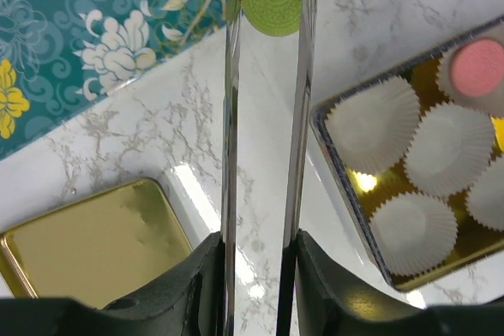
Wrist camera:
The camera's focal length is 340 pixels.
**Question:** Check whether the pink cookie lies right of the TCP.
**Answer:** Yep

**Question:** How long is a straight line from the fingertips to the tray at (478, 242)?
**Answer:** 23.6 centimeters in a straight line.

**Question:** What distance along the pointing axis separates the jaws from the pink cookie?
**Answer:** About 17.4 centimeters.

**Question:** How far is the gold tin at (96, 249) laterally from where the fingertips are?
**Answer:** Just about 15.5 centimeters to the left.

